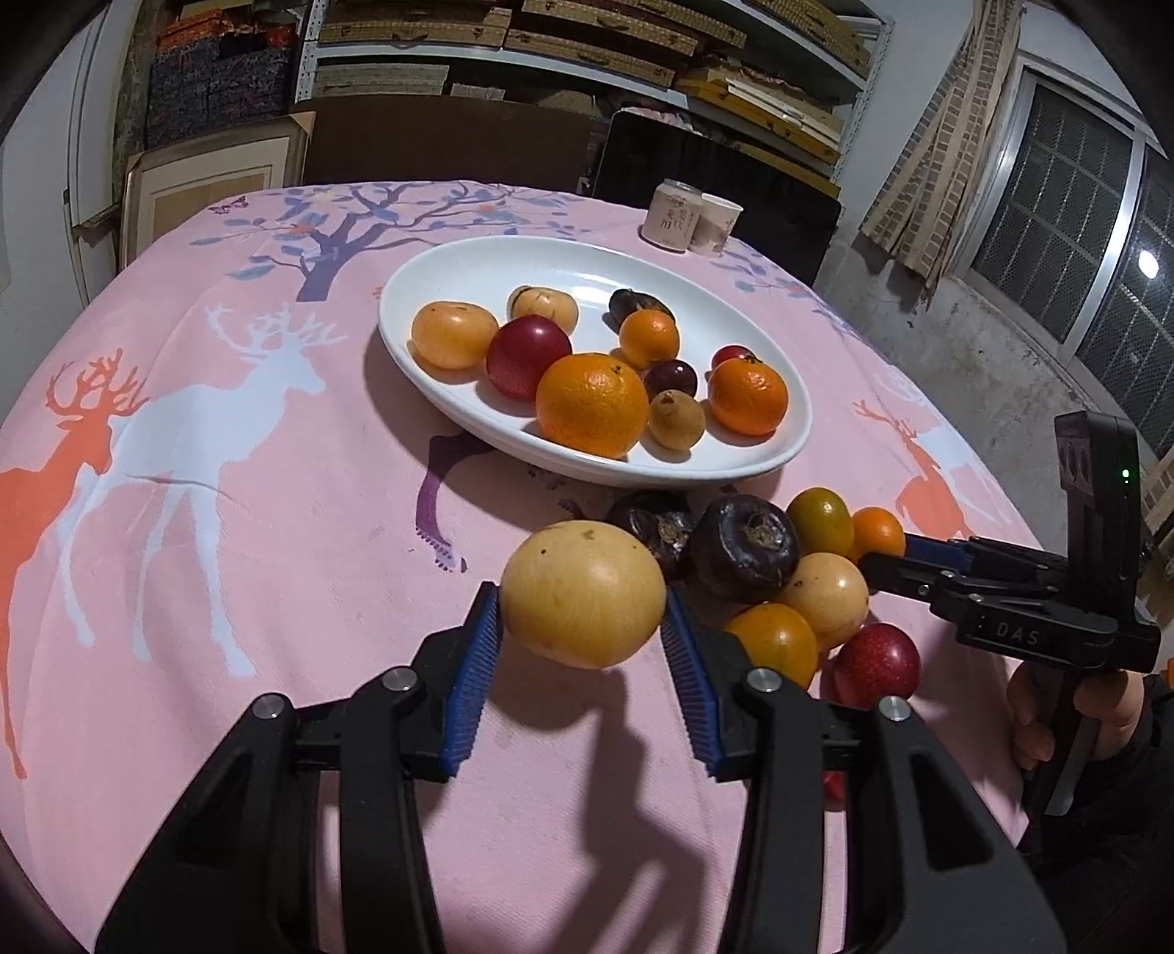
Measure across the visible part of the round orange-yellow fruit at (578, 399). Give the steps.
Actual size ≈ 4.5 cm
Endpoints: (537, 389), (647, 416)
Apparent size = √((647 - 537)² + (416 - 389)²) = 113 px
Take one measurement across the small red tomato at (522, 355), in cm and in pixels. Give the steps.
Actual size ≈ 4.0 cm
Endpoints: (496, 389), (551, 320)
Apparent size = √((551 - 496)² + (389 - 320)²) = 88 px
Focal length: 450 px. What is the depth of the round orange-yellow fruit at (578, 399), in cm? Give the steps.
Depth = focal length × actual size / apparent size = 450 × 4.5 / 113 = 17.9 cm
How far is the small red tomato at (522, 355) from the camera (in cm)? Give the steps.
Depth = focal length × actual size / apparent size = 450 × 4.0 / 88 = 20.5 cm
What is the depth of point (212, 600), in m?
0.104
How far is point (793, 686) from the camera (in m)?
0.069
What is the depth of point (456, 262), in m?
0.271
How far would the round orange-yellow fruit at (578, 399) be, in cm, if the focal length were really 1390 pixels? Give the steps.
Depth = focal length × actual size / apparent size = 1390 × 4.5 / 113 = 55.4 cm
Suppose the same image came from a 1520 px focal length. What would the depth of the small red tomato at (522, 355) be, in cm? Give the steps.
Depth = focal length × actual size / apparent size = 1520 × 4.0 / 88 = 69.1 cm
